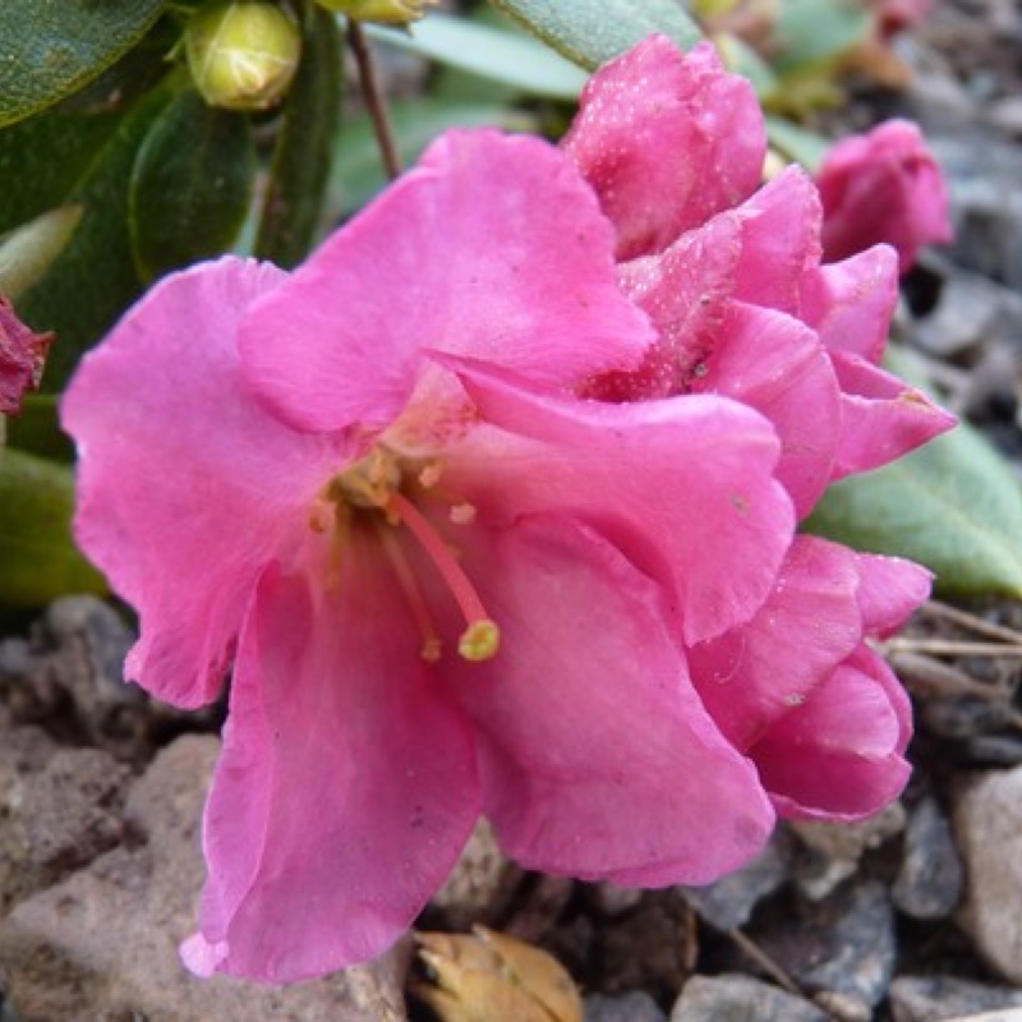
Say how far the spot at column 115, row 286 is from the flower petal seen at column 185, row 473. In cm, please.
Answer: Around 5.6 centimetres.
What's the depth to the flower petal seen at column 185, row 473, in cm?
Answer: It's roughly 14.0 centimetres from the lens.
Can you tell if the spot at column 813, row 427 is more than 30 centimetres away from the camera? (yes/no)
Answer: no
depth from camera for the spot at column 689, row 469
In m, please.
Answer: Looks like 0.141 metres.
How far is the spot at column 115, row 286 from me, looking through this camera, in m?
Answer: About 0.193 metres.
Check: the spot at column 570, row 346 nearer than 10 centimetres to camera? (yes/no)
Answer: no
